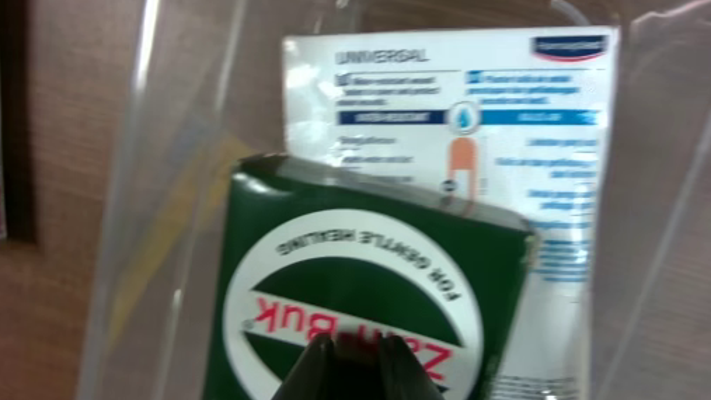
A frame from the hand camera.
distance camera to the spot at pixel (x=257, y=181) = 9.8 cm
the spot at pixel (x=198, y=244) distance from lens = 20.5 cm
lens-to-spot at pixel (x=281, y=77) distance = 18.7 cm
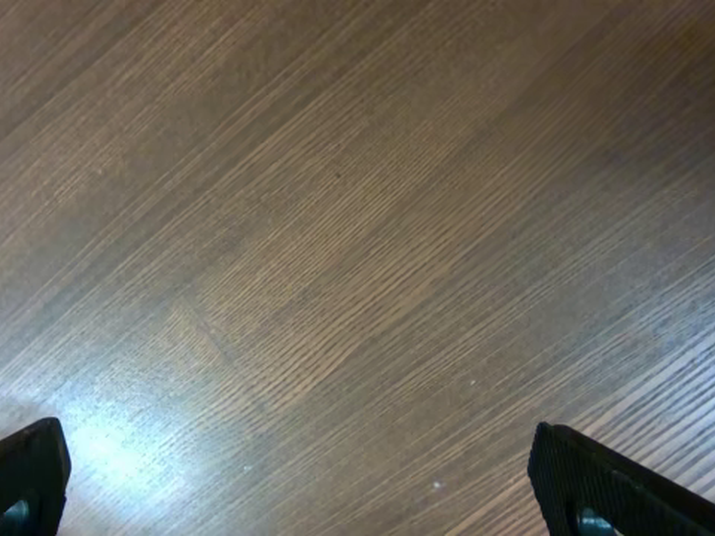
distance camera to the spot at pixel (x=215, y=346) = 31.3 cm
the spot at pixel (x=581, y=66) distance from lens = 29.9 cm
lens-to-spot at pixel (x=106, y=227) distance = 31.9 cm
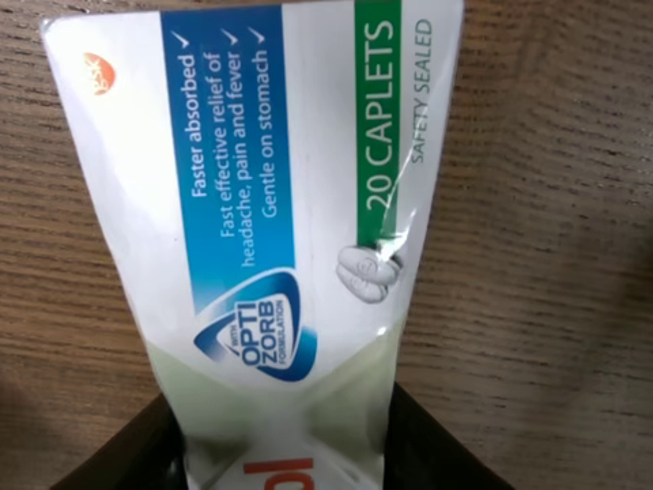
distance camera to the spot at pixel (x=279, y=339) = 6.4 cm
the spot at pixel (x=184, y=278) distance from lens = 6.0 cm
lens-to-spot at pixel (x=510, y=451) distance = 12.7 cm
